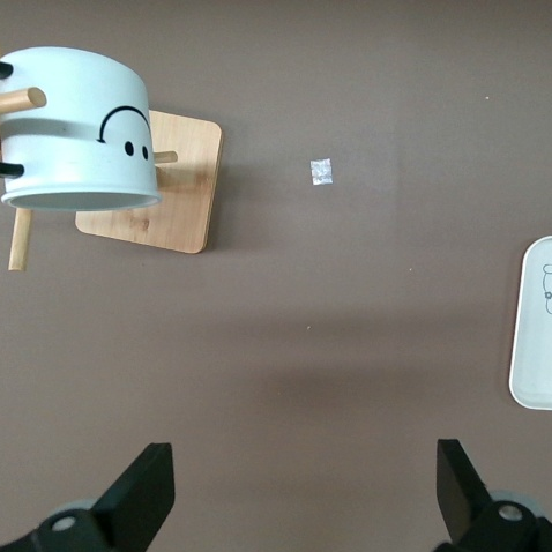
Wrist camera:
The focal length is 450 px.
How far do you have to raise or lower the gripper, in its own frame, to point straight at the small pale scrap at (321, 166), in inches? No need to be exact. up: 7in
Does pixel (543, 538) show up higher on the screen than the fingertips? no
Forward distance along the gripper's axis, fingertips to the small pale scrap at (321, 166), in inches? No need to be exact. approx. 16in
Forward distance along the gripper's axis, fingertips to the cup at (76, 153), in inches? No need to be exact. approx. 5in
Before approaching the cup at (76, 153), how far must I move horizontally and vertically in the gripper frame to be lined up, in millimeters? left: 146mm / up: 130mm
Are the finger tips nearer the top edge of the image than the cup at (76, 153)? no
